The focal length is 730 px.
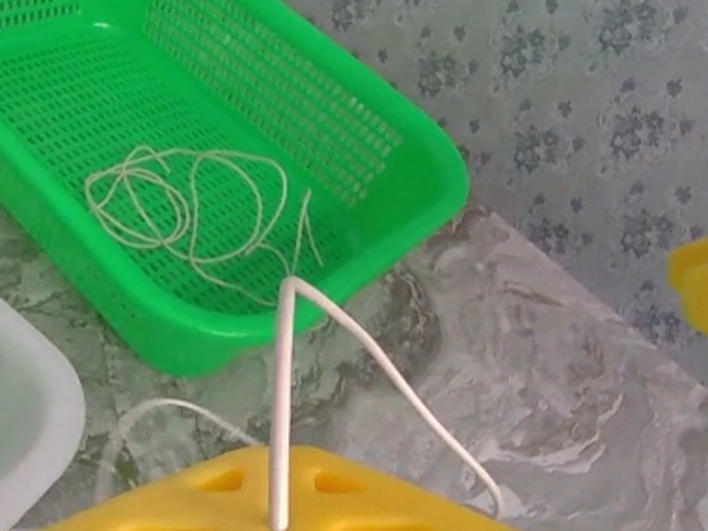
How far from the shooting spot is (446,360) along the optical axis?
19.64 inches

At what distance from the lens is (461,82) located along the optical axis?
0.683m

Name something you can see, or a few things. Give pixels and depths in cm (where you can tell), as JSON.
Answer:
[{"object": "pale coil", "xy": [192, 204], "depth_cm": 49.0}, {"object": "white cable", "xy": [280, 381]}]

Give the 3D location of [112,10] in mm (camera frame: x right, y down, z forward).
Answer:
(-199, -211, 573)

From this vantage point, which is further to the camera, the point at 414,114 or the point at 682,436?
the point at 682,436

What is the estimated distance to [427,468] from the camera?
437mm

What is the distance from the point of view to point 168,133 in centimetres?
52.8

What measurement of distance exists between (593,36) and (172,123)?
0.344 meters

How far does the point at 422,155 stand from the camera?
490 mm

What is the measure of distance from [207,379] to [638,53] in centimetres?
41.9

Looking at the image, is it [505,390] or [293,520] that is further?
[505,390]

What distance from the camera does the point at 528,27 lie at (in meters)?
0.627

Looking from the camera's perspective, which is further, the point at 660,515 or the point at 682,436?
the point at 682,436

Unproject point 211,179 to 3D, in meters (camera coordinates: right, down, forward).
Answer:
(-0.102, -0.061, 0.514)

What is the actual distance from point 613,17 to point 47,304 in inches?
18.60

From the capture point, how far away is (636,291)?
0.670 metres

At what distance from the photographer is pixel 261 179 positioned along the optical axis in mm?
534

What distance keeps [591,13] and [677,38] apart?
0.067 m
